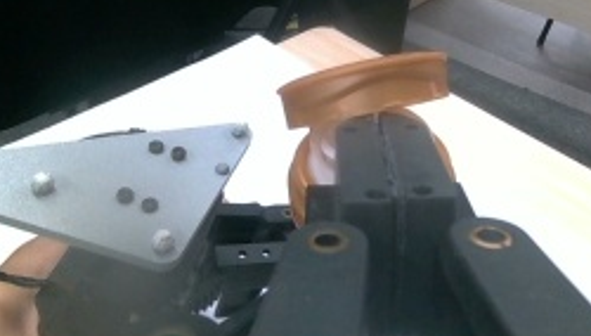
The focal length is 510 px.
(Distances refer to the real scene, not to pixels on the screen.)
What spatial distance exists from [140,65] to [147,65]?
0.016 meters

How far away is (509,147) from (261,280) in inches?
13.55

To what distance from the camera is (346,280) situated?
0.063 meters

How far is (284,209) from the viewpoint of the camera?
0.228m

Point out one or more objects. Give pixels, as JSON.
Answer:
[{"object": "flipped-up brown cap", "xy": [365, 91]}]

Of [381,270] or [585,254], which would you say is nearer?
[381,270]

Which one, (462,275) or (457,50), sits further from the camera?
(457,50)

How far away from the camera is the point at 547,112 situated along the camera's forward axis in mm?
1457

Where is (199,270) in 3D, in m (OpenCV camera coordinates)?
(-0.034, 0.037, 0.192)

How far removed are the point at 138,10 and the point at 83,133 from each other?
58.0cm

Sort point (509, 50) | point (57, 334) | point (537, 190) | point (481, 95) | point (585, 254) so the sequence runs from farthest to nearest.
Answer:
1. point (509, 50)
2. point (481, 95)
3. point (537, 190)
4. point (585, 254)
5. point (57, 334)

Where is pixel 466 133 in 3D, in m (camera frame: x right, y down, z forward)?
(0.167, -0.033, 0.488)

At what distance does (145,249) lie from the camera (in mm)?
134

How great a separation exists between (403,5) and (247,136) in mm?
1300

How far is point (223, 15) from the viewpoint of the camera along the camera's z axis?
43.82 inches

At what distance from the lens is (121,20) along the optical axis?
99.1cm

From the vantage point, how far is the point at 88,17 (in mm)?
953

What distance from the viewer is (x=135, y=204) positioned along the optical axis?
0.140 metres
